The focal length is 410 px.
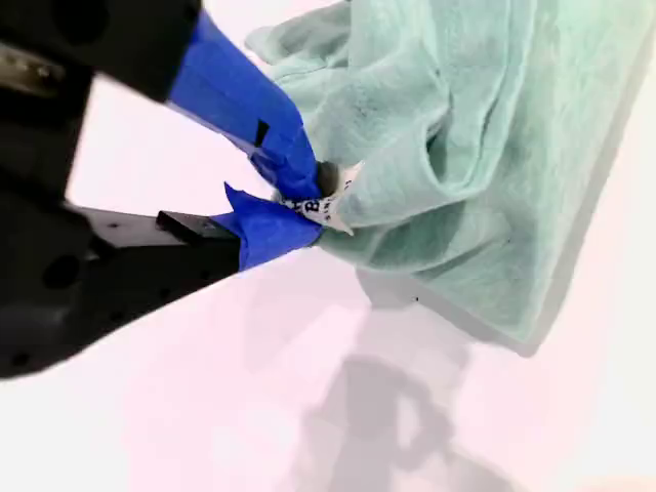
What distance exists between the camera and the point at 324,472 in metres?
0.14

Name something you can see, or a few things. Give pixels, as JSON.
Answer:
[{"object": "tshirt", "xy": [481, 133]}]
